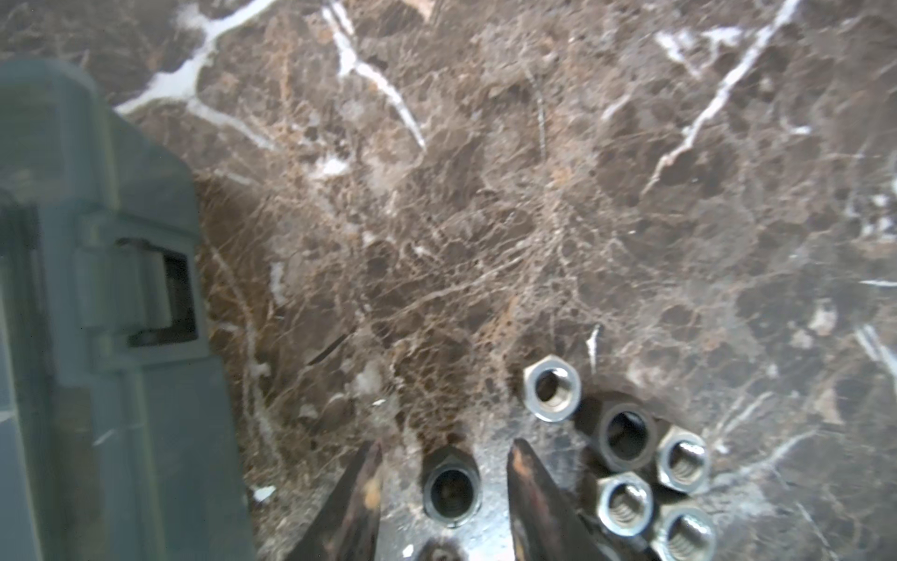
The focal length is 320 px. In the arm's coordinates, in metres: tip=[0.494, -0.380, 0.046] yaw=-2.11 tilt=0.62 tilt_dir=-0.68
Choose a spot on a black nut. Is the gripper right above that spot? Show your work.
Black nut: pixel (453, 489)
Spot straight below the gripper: (438, 428)
Offset right in the image ≈ 0.005 m
Offset up in the image ≈ -0.019 m
Image right, in the arm's axes = (cos(yaw), sin(yaw)) = (cos(-2.11), sin(-2.11)) = (-0.513, -0.858)
Image up, in the arm's axes = (-sin(yaw), cos(yaw)) = (0.858, -0.513)
Move = offset right × image right + offset up × image up = 0.005 × (-0.513, -0.858) + (-0.019) × (0.858, -0.513) = (-0.019, 0.005) m
Target = tip + move = (0.494, -0.380) + (-0.019, 0.005) = (0.475, -0.375) m
Length of the move = √((-0.019)² + 0.005²) = 0.01965 m
Lined up (within 0.02 m)? 0.01965 < 0.02, so yes
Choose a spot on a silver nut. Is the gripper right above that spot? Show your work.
Silver nut: pixel (552, 386)
Spot straight below the gripper: (438, 428)
Offset right in the image ≈ 0.046 m
Offset up in the image ≈ 0.013 m
Image right, in the arm's axes = (cos(yaw), sin(yaw)) = (cos(-2.11), sin(-2.11)) = (-0.513, -0.858)
Image up, in the arm's axes = (-sin(yaw), cos(yaw)) = (0.858, -0.513)
Move = offset right × image right + offset up × image up = 0.046 × (-0.513, -0.858) + 0.013 × (0.858, -0.513) = (-0.012, -0.046) m
Target = tip + move = (0.494, -0.380) + (-0.012, -0.046) = (0.482, -0.426) m
Length of the move = √((-0.012)² + (-0.046)²) = 0.048 m
Lined up (within 0.02 m)? 0.048 ≥ 0.02, so no
